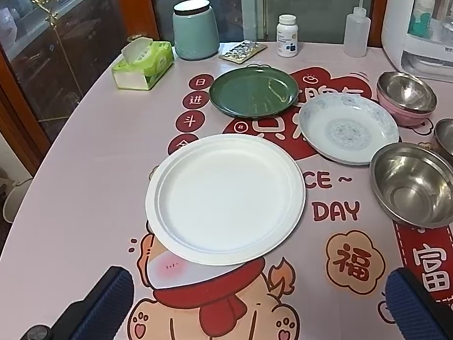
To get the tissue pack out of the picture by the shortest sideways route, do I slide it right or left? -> Left
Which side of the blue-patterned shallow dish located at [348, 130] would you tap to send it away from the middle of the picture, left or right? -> Left
